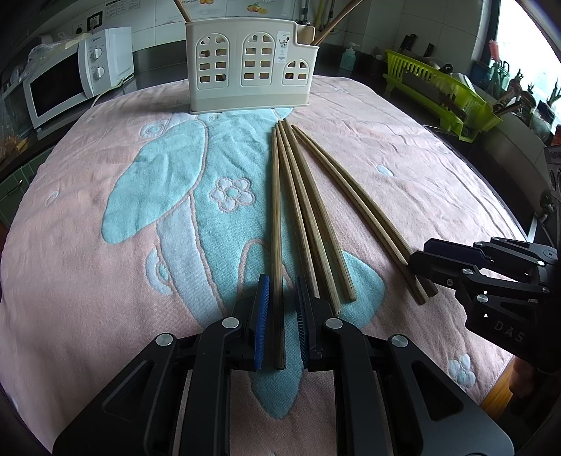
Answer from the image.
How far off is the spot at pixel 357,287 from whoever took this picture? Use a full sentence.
The spot at pixel 357,287 sits 0.134 m from the camera.

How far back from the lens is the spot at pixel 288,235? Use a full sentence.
The spot at pixel 288,235 appears at a camera distance of 0.154 m.

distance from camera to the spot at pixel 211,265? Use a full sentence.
Along the camera's viewing axis, the spot at pixel 211,265 is 0.133 m out.

